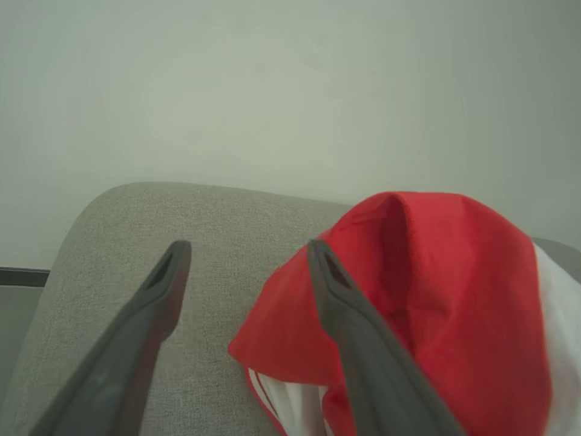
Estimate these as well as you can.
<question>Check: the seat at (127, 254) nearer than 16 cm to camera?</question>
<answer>Nope</answer>
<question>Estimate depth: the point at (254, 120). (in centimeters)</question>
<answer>Close to 42.5 cm.</answer>
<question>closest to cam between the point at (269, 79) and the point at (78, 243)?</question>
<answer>The point at (78, 243) is closest.</answer>
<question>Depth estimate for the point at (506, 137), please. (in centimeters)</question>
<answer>About 49.7 cm from the camera.</answer>
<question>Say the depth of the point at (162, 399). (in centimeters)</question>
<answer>Estimated at 16.4 cm.</answer>
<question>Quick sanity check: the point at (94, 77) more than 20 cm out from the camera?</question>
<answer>Yep</answer>
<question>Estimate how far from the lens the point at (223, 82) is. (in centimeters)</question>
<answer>It's roughly 38.4 cm from the lens.</answer>
